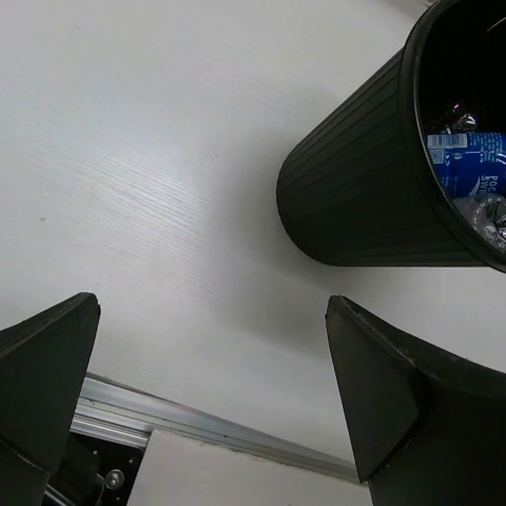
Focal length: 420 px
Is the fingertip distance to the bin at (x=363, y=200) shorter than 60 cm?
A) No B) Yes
B
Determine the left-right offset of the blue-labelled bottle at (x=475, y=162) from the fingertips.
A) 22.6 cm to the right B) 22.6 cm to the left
A
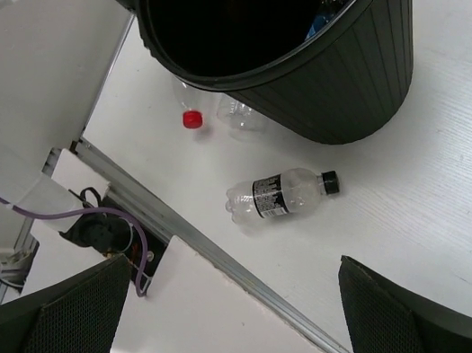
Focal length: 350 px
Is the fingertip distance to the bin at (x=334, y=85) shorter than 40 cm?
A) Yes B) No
A
